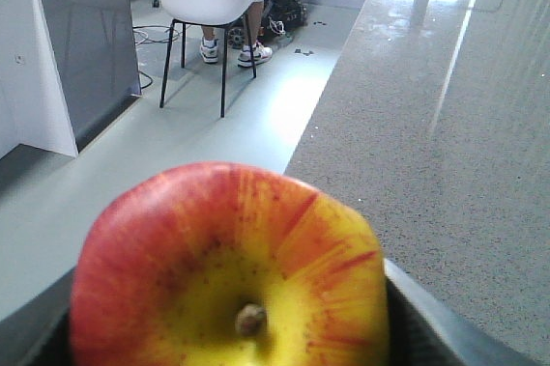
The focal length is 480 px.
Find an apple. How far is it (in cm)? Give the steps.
Position in the image: (228, 294)
Edge pixels: (72, 288), (385, 288)
Size in the image = 385 - 72 = 313 px
True size: about 5.9 cm
Depth = focal length * true size / size in the image = 480 * 5.9 / 313 = 9.0 cm
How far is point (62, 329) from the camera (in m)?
0.09
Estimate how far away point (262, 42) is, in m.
3.35
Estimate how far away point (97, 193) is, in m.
2.08
